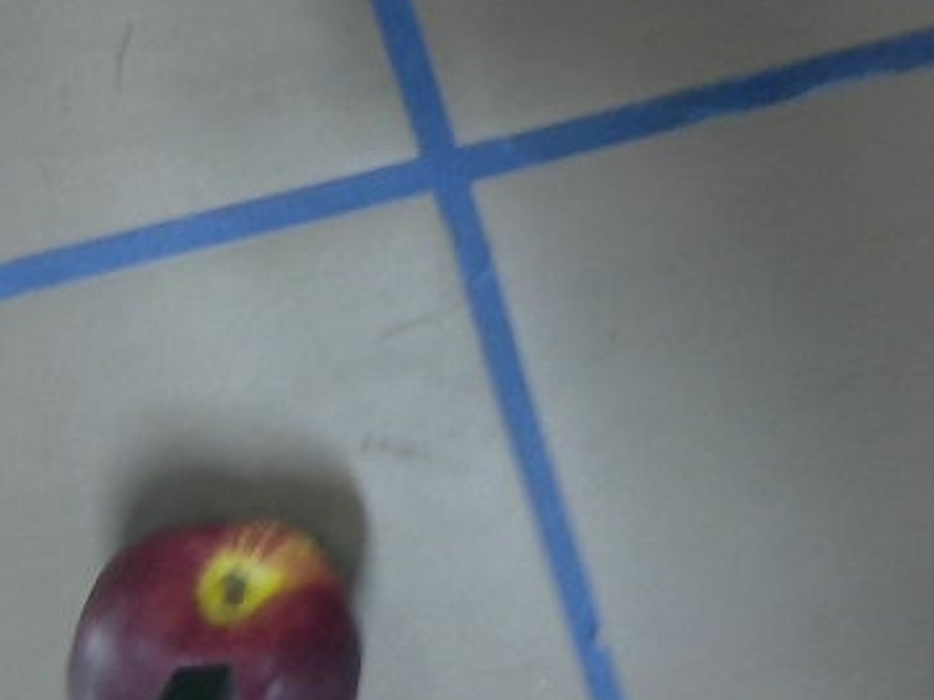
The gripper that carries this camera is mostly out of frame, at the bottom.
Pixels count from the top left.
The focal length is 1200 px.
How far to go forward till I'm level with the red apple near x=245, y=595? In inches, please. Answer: Roughly 5.6 inches.
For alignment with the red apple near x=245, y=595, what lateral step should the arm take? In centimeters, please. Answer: Left 7.9 centimeters.
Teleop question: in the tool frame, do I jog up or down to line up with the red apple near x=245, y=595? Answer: Down.
